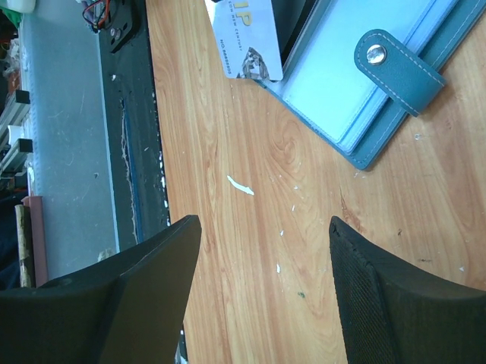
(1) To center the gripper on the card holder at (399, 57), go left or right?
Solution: right
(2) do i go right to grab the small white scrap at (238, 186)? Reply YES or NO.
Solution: NO
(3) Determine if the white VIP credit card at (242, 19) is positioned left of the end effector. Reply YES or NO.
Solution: YES
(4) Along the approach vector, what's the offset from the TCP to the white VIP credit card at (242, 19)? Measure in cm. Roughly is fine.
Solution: approx. 14 centimetres
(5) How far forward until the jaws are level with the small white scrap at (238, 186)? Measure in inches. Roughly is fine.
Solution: approx. 3 inches
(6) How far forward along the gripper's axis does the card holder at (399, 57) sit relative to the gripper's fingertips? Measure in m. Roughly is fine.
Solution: approx. 0.06 metres
